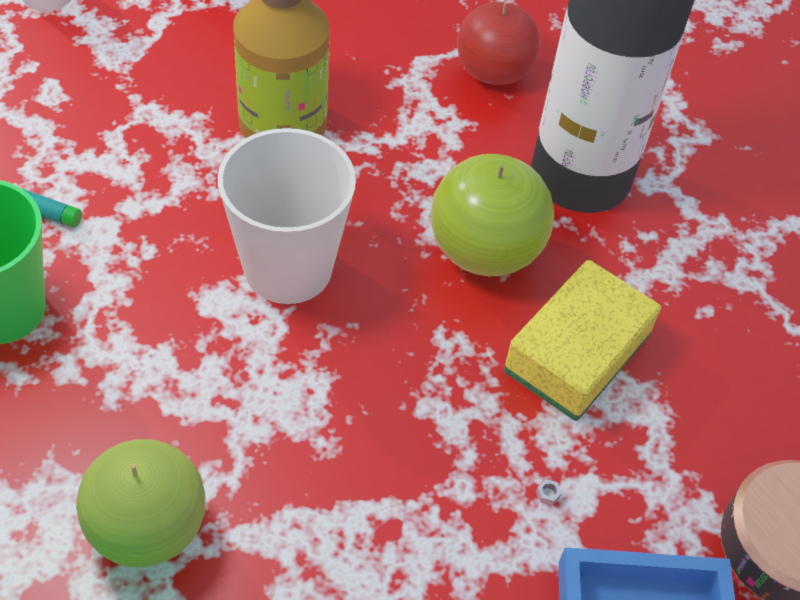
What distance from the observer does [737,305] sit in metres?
0.82

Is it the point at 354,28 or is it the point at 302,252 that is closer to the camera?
the point at 302,252

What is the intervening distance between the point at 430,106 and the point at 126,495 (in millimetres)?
413

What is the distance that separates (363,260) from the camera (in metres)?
0.82

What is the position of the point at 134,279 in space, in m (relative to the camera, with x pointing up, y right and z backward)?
(0.014, -0.179, -0.802)

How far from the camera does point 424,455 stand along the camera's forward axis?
73.9 cm

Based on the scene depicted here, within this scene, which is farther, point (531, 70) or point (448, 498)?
point (531, 70)

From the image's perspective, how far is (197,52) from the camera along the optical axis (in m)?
0.94

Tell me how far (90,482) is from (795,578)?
0.40 m

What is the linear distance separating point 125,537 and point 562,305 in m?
0.31

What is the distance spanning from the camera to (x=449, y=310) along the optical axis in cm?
80.5

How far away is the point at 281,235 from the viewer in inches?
28.40

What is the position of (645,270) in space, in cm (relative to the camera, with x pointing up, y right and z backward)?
(2.1, 17.2, -83.7)

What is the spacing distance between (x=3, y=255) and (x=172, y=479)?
8.85 inches

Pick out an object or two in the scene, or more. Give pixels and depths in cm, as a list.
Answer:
- cup (287, 197): 80.5 cm

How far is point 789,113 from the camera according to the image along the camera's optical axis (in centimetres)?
94.0

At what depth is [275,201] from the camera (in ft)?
2.64

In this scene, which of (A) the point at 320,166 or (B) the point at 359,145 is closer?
(A) the point at 320,166
